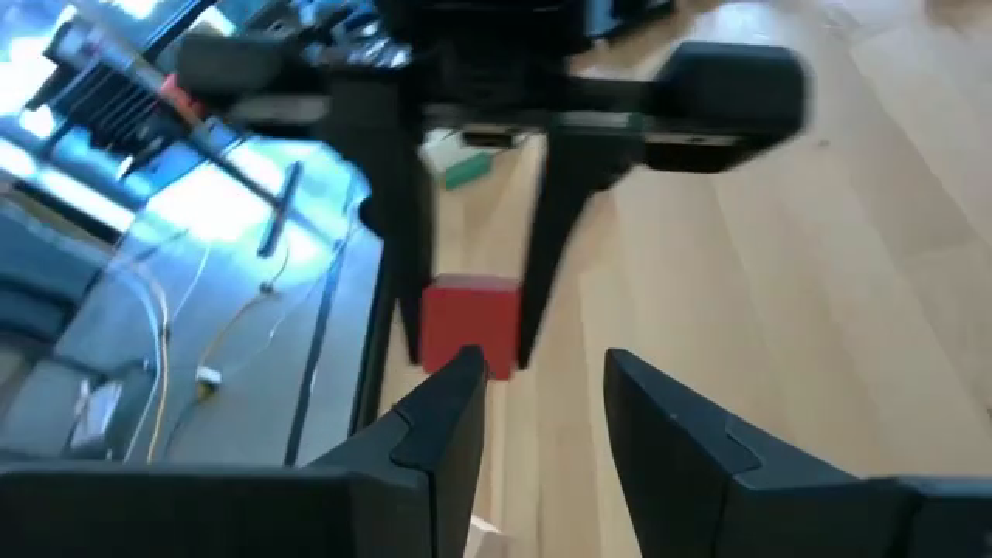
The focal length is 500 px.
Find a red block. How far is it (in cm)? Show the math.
Location: (470, 303)
Edges: (422, 324), (516, 329)
Size in the image = √((516 - 422)² + (329 - 324)²) = 94 px
Actual size ≈ 3.0 cm
Distance from the camera = focal length · actual size / size in the image = 500 · 3.0 / 94 = 16.0 cm
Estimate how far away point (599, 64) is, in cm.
67.1
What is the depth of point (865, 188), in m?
0.387
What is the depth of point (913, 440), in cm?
29.2
